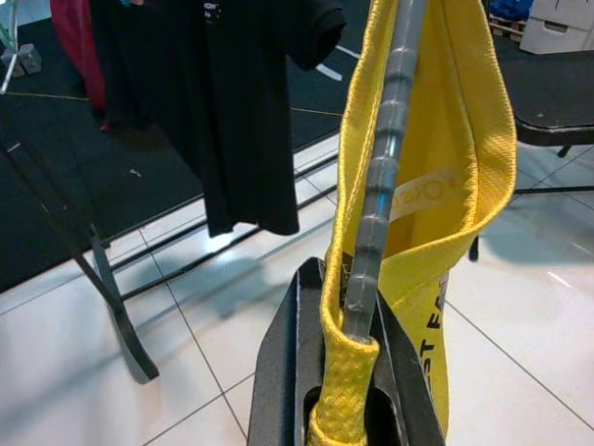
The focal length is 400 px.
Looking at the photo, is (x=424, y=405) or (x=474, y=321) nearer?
(x=424, y=405)

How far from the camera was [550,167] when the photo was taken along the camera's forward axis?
1.286 m

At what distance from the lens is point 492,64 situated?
4.46 inches

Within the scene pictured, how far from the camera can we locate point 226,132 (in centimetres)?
78.0

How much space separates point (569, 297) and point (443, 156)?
3.450ft

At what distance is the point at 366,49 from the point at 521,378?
964 millimetres

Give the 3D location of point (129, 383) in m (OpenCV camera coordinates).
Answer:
(-0.397, 0.379, 0.945)

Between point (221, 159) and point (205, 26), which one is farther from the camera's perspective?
point (221, 159)

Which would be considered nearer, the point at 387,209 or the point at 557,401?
the point at 387,209

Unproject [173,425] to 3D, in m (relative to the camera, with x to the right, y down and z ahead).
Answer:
(-0.268, 0.439, 0.868)

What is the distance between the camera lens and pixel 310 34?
23.56 inches

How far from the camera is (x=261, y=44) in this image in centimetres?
64.8

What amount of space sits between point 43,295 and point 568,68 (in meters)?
1.535

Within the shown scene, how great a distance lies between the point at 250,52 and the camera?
25.88 inches

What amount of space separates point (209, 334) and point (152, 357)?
0.477ft

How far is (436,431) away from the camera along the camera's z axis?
0.205ft

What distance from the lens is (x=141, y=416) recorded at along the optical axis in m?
0.890

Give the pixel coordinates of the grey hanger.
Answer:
(386,180)
